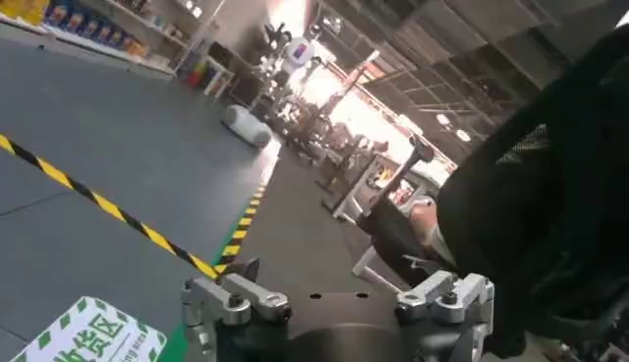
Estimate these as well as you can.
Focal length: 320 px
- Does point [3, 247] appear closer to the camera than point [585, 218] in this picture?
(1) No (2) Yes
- 1
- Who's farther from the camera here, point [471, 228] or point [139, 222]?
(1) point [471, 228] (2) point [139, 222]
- 2
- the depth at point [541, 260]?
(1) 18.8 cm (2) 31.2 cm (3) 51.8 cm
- 3
